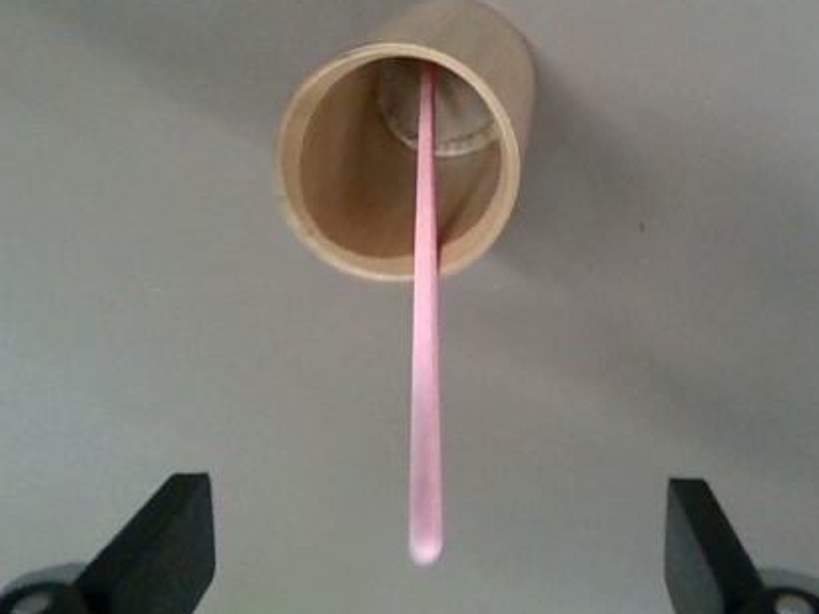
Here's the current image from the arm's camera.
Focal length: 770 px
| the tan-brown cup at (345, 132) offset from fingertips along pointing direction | 6.0 inches |
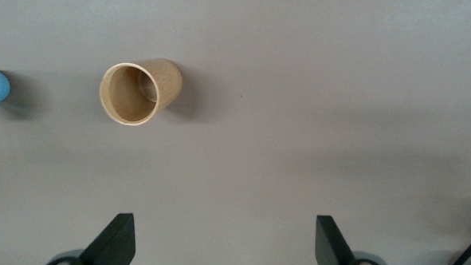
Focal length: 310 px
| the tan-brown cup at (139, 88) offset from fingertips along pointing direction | 12.8 inches |
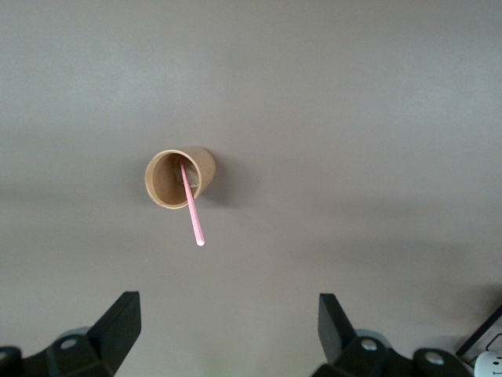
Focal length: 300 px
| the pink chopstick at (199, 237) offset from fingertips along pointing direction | 8.1 inches |
